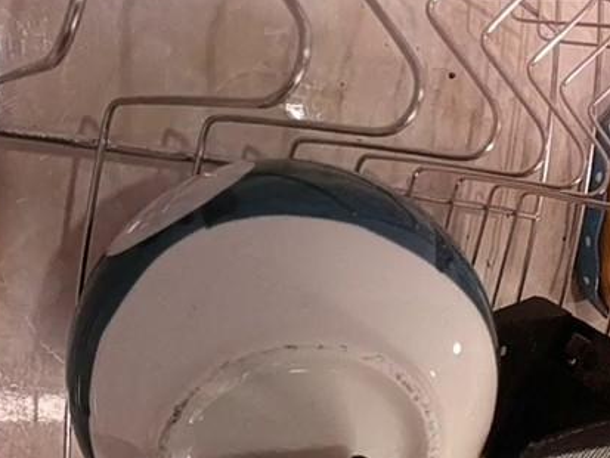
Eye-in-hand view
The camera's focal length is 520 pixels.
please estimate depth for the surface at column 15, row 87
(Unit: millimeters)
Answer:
133 millimeters
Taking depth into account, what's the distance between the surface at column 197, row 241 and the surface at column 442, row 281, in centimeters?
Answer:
4.9 centimeters
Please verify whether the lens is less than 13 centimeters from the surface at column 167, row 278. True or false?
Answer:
true
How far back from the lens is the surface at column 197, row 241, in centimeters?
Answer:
9.4 centimeters
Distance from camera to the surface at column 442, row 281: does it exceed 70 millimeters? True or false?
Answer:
true
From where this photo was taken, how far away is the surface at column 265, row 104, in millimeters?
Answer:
186 millimeters
